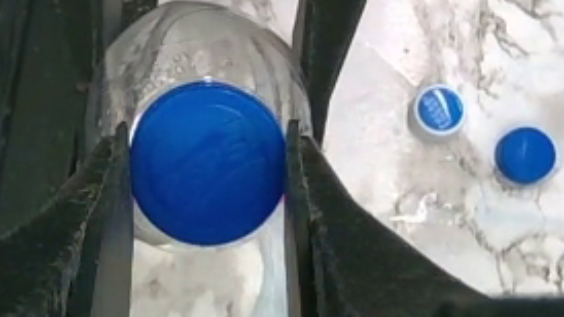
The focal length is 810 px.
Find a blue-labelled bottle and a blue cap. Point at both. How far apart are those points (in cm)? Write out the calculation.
Blue-labelled bottle: at (206, 87), depth ≈ 14.7 cm
Blue cap: at (206, 147), depth ≈ 14.4 cm
Difference across the image ≈ 1.0 cm
Depth difference = 14.7 − 14.4 = 0.3 cm
Total distance = √(difference across the image² + depth difference²) = √(1.0² + 0.3²) = 1.0 cm
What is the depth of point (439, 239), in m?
0.437
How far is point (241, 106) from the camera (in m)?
0.144
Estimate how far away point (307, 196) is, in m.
0.111
